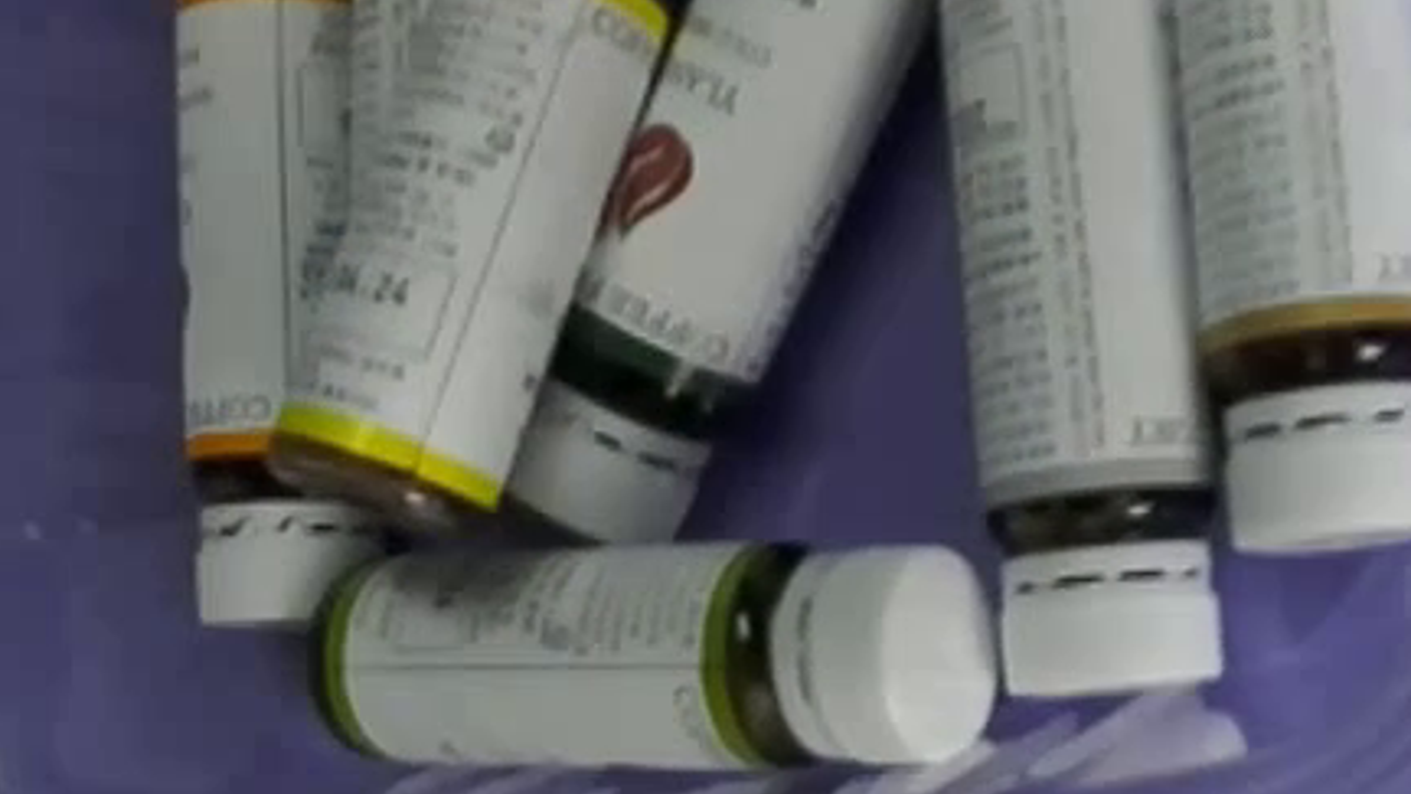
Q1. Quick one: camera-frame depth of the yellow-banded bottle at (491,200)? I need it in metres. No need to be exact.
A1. Around 0.24 metres

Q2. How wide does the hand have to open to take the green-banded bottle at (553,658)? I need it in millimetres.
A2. Around 24 millimetres

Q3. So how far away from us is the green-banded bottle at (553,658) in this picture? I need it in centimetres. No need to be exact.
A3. Around 25 centimetres

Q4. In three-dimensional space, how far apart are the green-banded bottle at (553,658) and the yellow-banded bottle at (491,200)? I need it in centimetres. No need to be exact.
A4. Around 5 centimetres

